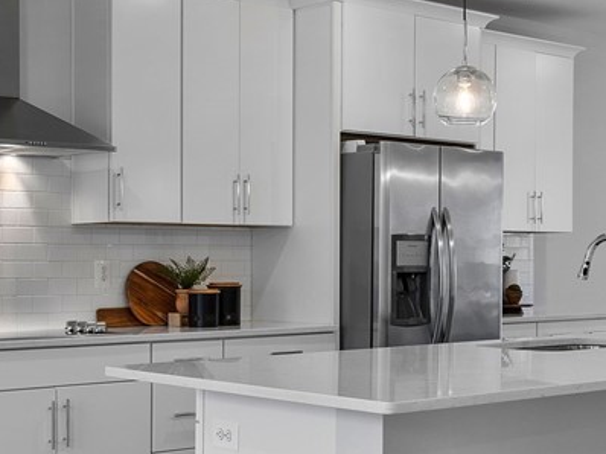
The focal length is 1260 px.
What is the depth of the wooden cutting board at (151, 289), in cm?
579.3
